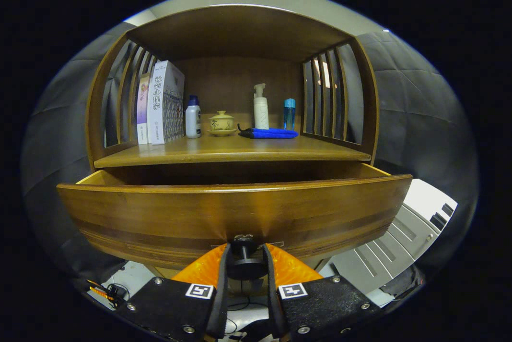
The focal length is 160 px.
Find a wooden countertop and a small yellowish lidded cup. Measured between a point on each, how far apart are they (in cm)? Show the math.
Wooden countertop: pixel (232, 152), depth ~ 22.7 cm
Small yellowish lidded cup: pixel (221, 122), depth ~ 39.6 cm
Offset in the image plane ~ 13.9 cm
Depth offset = 39.6 - 22.7 = 16.9 cm
Total distance = sqrt(offset in the image plane**2 + depth offset**2) = sqrt(13.9**2 + 16.9**2) = 21.9 cm
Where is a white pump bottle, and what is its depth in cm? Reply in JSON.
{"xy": [261, 108], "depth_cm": 42.6}
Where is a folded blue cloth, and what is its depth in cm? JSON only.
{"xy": [268, 132], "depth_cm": 38.1}
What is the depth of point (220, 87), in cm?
45.5
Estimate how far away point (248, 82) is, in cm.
45.9
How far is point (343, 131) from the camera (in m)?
0.323
